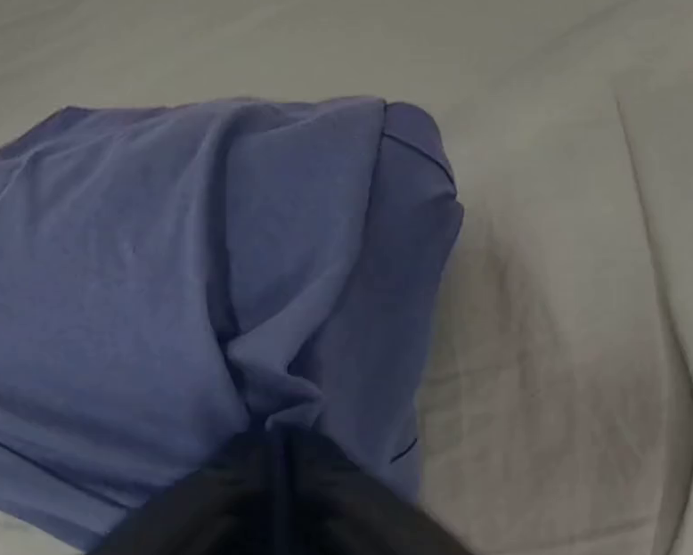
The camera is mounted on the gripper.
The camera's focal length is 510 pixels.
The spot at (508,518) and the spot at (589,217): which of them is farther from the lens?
The spot at (589,217), I'd say.
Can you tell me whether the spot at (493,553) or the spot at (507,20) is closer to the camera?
Pretty sure it's the spot at (493,553).
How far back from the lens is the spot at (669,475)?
About 13.9 cm from the camera.
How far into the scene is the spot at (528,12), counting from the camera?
Depth: 22.8 cm.
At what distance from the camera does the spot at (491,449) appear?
It's 15.0 cm away.
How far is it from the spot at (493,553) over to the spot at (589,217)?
Approximately 12.2 cm.
